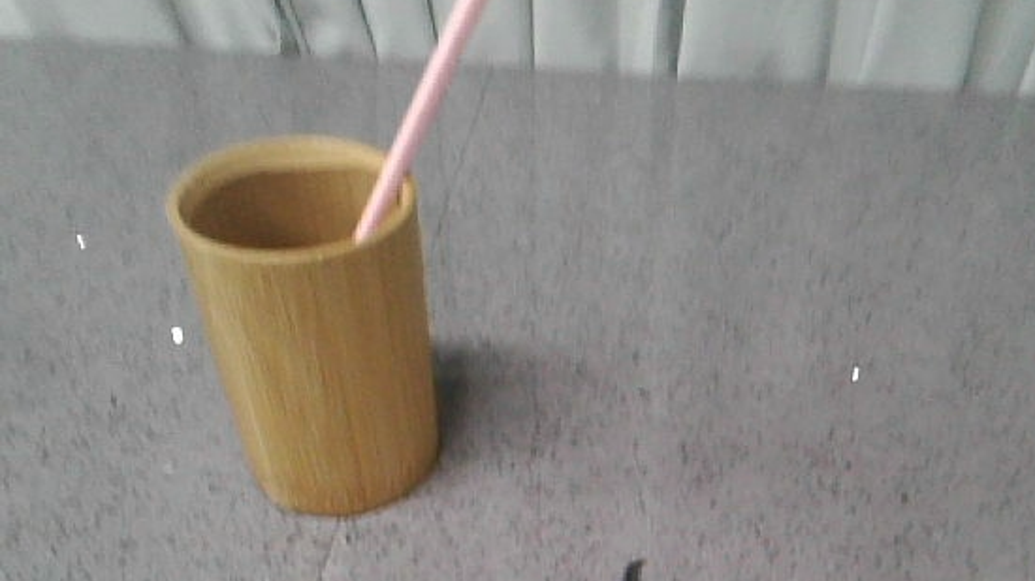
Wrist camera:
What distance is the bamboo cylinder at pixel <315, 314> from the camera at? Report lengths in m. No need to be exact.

0.31 m

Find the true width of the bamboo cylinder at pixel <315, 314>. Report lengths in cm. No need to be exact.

8 cm

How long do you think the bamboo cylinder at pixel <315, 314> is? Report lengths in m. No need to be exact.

0.15 m

